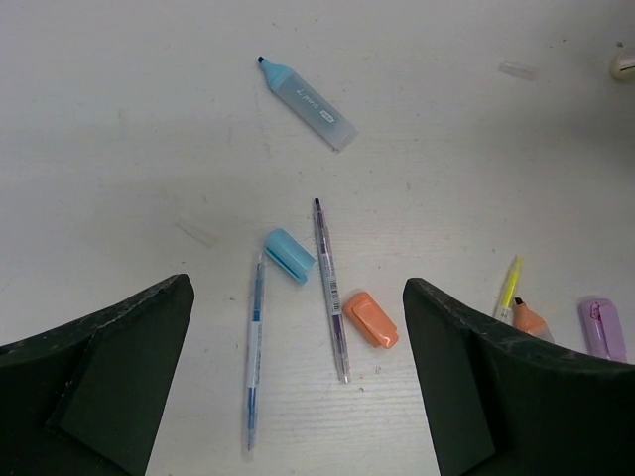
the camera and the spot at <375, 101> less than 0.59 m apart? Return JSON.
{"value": true}
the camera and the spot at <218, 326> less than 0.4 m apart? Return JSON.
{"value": true}
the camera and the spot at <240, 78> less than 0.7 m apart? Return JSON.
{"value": true}
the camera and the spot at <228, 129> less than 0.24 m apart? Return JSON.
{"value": false}
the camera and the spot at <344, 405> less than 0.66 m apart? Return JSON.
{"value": true}
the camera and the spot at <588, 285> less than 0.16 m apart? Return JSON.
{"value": false}
